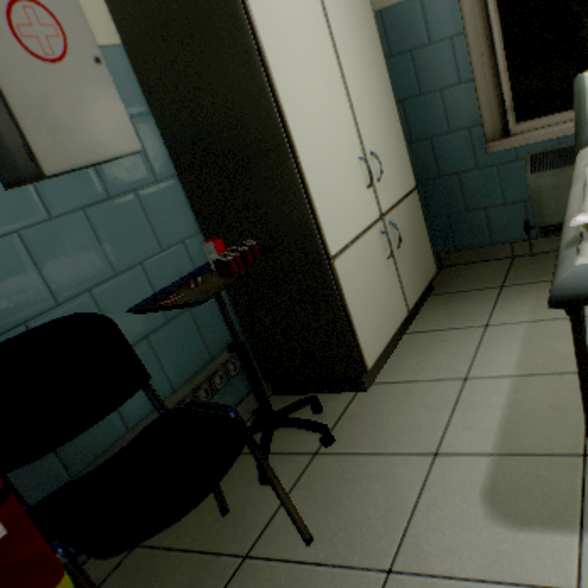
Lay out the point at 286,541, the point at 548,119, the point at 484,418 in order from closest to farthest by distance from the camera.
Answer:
1. the point at 286,541
2. the point at 484,418
3. the point at 548,119

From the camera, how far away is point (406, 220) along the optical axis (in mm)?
2934

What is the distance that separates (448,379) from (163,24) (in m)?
1.74

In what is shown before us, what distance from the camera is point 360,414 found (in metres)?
2.25

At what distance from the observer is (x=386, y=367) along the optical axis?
2.56 meters

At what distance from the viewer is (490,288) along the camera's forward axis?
3027 millimetres

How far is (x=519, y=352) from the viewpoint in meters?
2.25

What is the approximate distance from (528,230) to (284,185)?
183cm

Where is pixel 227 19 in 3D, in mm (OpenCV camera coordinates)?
(-204, -932, 2003)

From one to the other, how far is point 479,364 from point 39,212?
1.74 metres

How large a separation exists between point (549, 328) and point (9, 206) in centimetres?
213

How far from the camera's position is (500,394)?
2006 mm

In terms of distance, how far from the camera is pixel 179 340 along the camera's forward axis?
230 centimetres

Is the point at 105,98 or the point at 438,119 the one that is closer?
the point at 105,98

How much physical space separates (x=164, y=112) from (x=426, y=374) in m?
1.52

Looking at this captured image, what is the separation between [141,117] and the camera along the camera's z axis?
231 cm

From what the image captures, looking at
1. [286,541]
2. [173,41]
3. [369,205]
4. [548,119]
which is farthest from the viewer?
[548,119]

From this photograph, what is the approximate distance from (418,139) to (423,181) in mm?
264

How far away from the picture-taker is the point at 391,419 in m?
2.12

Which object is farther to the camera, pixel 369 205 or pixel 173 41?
pixel 369 205

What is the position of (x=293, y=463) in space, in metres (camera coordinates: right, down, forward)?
(0.01, 0.67, 2.09)

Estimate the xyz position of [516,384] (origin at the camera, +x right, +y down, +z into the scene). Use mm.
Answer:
(897, 365, 2031)

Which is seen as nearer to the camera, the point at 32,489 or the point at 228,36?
the point at 32,489
